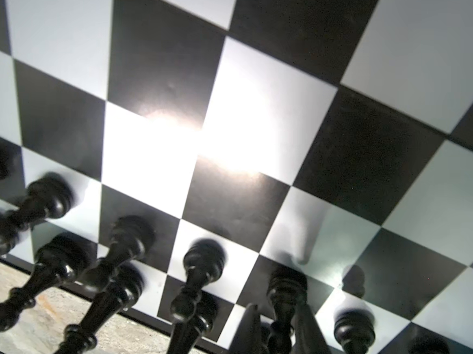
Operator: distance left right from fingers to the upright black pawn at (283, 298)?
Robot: Right: 0.004 m
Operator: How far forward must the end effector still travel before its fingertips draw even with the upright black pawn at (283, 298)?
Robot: 0.008 m
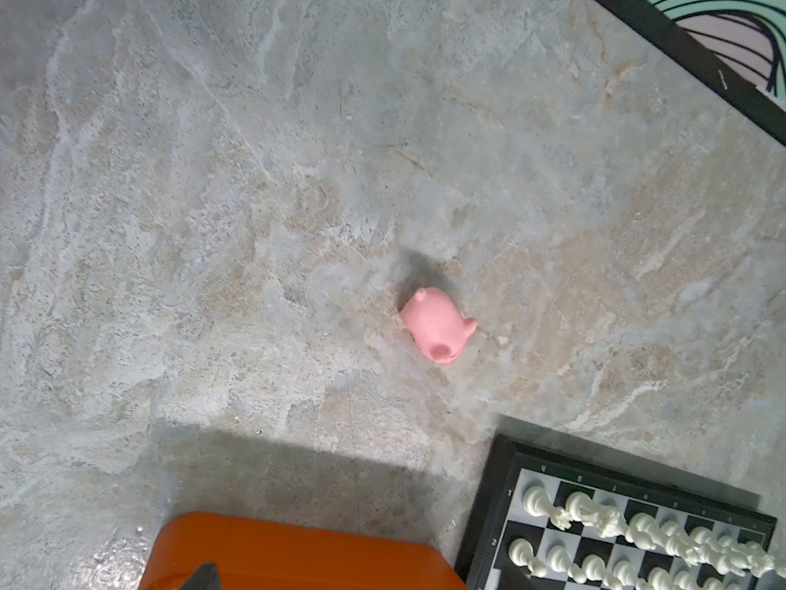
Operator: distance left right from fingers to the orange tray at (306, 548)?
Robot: Left: 0.026 m
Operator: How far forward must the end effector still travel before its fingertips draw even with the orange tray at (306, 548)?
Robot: 0.094 m
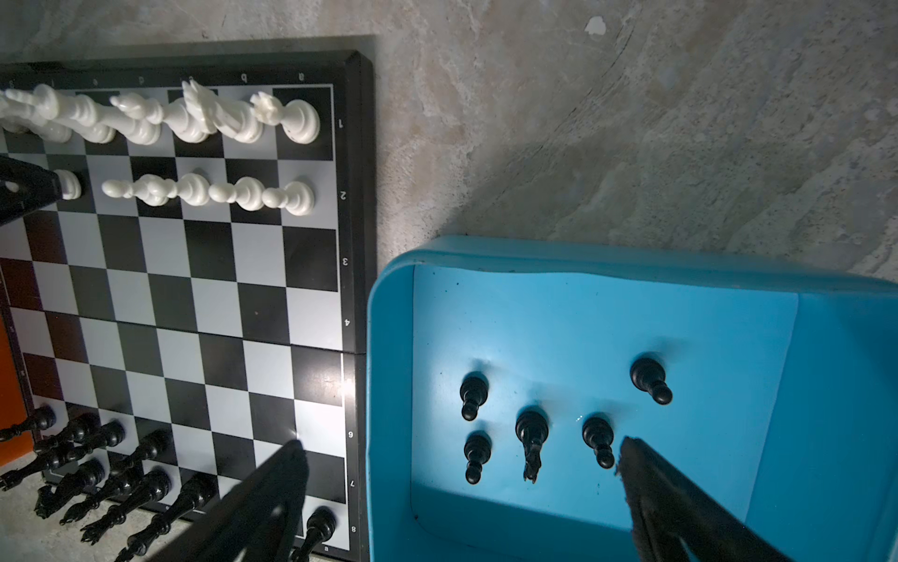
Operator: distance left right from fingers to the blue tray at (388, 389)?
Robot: Left: 0.032 m
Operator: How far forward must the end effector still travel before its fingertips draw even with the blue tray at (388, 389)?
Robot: 0.048 m
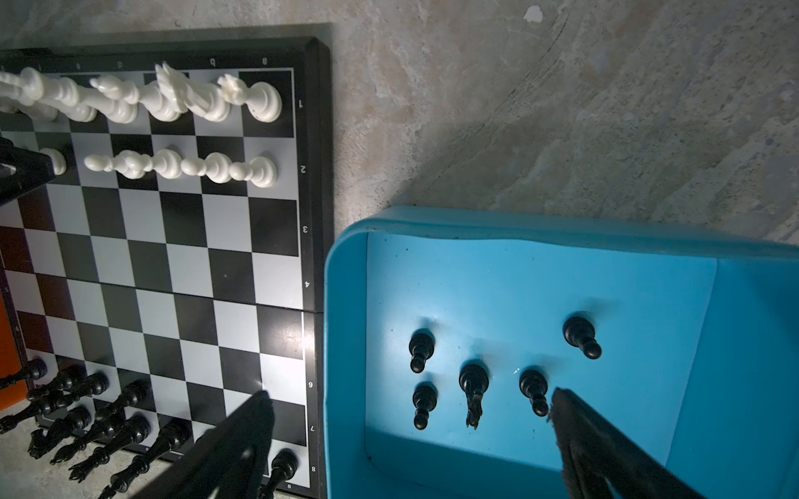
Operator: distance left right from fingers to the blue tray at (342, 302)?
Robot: Left: 0.031 m
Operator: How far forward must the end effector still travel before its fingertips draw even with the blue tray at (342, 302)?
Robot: 0.049 m
